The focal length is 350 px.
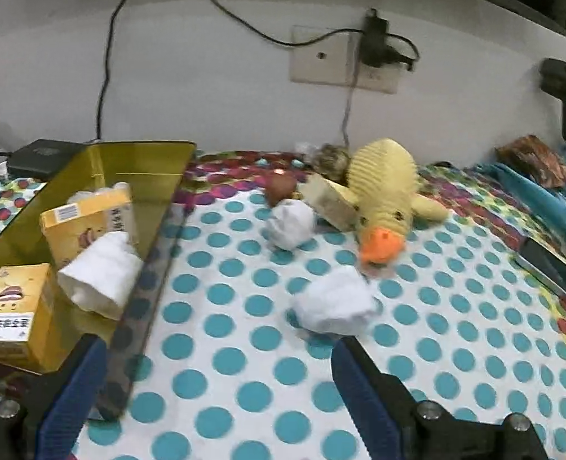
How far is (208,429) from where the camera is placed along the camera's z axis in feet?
0.624

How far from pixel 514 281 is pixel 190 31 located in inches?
20.93

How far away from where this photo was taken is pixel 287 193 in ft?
1.267

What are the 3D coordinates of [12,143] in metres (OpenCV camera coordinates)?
(-0.484, -0.168, 0.477)

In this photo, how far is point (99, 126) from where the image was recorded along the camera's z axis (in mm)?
491

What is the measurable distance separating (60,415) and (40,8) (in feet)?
1.904

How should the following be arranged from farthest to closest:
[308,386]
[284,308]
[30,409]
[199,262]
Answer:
[199,262] > [284,308] > [308,386] > [30,409]

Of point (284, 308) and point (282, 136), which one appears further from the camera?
point (282, 136)

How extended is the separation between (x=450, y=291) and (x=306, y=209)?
17.0 cm

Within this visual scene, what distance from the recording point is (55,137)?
488mm

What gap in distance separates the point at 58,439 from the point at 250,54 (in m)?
0.501

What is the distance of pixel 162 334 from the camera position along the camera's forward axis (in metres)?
0.247

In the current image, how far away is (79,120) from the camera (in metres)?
0.479

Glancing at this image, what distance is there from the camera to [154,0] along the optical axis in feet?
1.279

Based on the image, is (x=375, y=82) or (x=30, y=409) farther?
(x=375, y=82)

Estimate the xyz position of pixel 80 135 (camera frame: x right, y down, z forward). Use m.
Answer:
(-0.333, -0.165, 0.494)

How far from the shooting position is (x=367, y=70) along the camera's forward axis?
18.70 inches

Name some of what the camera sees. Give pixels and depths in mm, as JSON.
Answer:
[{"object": "plush duck", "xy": [383, 191], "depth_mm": 347}, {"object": "table", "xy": [253, 394], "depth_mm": 216}]
